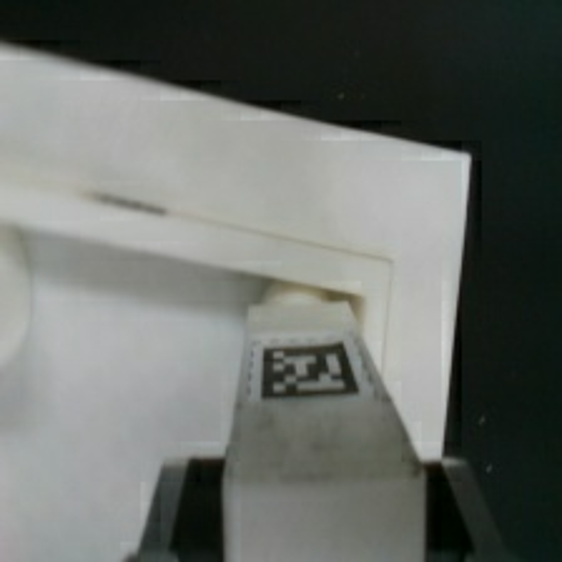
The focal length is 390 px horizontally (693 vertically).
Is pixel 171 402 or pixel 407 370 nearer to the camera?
pixel 407 370

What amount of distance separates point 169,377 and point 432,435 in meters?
0.10

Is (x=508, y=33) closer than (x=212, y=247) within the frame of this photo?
No

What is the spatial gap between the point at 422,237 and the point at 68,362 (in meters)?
0.13

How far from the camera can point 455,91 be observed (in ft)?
0.47

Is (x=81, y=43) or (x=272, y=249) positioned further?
(x=81, y=43)

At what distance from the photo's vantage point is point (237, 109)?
12.0 centimetres

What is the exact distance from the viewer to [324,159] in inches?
4.76

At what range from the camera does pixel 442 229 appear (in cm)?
12.3

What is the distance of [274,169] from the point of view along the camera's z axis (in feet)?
0.40

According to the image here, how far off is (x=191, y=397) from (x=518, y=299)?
0.415 feet

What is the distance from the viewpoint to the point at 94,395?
152mm

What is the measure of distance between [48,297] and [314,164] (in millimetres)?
104

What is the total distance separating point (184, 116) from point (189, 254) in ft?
0.08

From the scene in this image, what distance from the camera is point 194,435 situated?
0.507ft

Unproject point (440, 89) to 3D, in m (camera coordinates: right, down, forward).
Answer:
(0.056, -0.038, 0.144)

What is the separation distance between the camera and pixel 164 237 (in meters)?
0.12

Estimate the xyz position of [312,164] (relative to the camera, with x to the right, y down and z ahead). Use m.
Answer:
(0.008, -0.019, 0.121)

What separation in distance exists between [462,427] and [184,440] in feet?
0.36

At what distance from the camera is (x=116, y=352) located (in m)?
0.15

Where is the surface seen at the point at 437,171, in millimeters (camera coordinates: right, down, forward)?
(47, -18, 121)
